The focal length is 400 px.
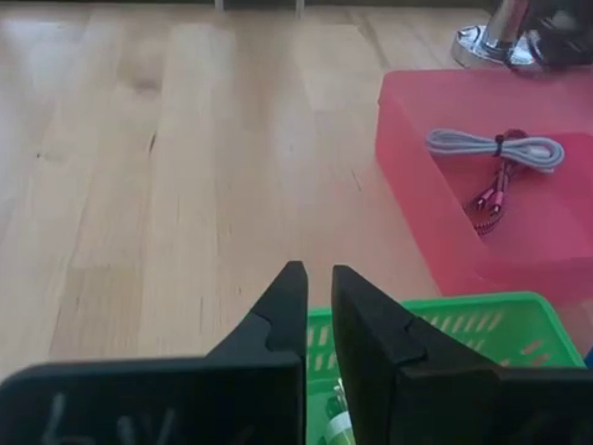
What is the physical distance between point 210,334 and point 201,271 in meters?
0.045

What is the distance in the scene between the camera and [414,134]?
27.0 cm

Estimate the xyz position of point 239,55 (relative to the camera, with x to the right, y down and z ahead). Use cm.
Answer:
(-6.4, -18.7, 45.0)

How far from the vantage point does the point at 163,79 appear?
1.334 feet

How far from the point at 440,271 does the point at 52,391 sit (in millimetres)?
254

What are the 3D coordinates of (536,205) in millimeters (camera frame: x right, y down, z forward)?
(196, -14, 327)

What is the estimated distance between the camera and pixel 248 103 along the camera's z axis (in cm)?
39.1

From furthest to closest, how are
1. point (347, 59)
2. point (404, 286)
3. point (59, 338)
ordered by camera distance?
point (347, 59)
point (404, 286)
point (59, 338)

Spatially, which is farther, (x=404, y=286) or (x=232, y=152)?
(x=232, y=152)

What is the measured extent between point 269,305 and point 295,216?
0.732 feet

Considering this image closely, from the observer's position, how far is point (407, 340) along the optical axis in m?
0.067

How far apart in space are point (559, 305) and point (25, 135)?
0.428 meters

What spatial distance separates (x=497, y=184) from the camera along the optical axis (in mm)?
320

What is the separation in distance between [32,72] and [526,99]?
0.476 m

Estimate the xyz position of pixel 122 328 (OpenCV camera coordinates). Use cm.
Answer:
(-10.1, 6.1, 23.3)

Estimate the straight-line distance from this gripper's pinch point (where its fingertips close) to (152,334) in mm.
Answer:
161

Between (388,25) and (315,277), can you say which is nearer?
(315,277)

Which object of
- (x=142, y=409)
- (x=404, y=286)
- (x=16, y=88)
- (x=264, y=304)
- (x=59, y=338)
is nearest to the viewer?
(x=142, y=409)

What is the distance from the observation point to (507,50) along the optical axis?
46.4 centimetres

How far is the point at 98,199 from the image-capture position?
296 mm

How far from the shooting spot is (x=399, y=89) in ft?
1.055

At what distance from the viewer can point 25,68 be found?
401 mm

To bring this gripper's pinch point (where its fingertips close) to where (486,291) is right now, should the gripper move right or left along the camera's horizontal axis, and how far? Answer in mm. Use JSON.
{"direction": "right", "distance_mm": 94}

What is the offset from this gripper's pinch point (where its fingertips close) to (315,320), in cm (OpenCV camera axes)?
(-0.2, 2.7, 8.0)

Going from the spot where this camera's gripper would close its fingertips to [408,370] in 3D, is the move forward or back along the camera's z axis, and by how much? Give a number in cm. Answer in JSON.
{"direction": "back", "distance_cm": 4.9}

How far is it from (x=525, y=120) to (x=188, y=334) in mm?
354

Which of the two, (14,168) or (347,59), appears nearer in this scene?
(14,168)
